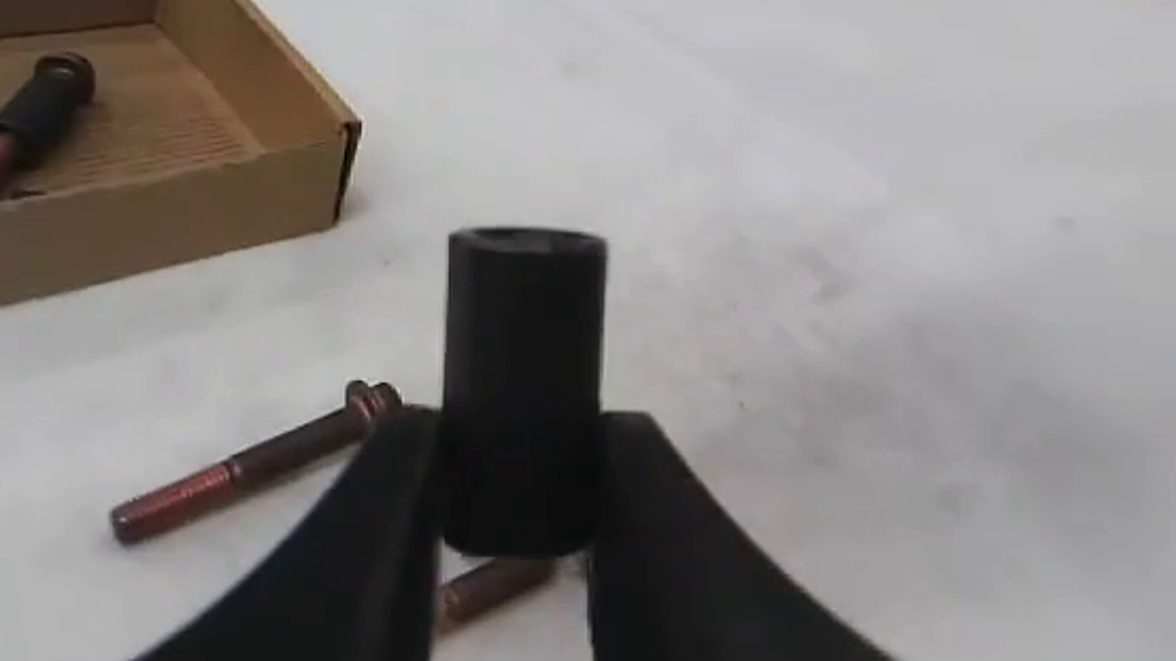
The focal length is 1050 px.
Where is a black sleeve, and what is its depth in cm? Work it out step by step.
Location: (524, 326)
Endpoints: (515, 555), (528, 228)
Apparent span = sqrt((528 - 515)**2 + (555 - 228)**2) = 327 px
Actual span ~ 3.5 cm
Distance = focal length * actual span / apparent span = 1050 * 3.5 / 327 = 11.2 cm
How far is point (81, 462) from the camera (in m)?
0.257
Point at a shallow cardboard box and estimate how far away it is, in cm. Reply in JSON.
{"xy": [252, 198], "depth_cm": 32.4}
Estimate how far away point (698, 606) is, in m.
0.077
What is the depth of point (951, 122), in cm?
52.4
